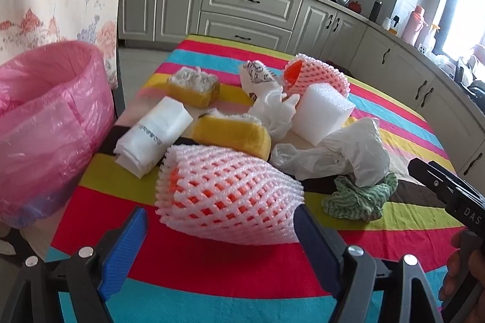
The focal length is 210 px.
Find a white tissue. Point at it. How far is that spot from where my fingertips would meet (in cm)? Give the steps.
Where the fingertips would meet: pixel (219, 208), depth ≈ 13.1 cm
White tissue: pixel (277, 112), depth ≈ 21.7 cm
Forward = object depth − fingertip depth = 21.7 − 13.1 = 8.6 cm
Right of the fingertips ≈ 6.0 cm
Down from the fingertips ≈ -7.7 cm
Straight-line distance = √(forward² + right² + down²) = √(8.6² + 6.0² + (-7.7)²) = 13.0 cm
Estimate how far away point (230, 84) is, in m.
0.326
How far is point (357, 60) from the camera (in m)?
1.392
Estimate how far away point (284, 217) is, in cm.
14.0
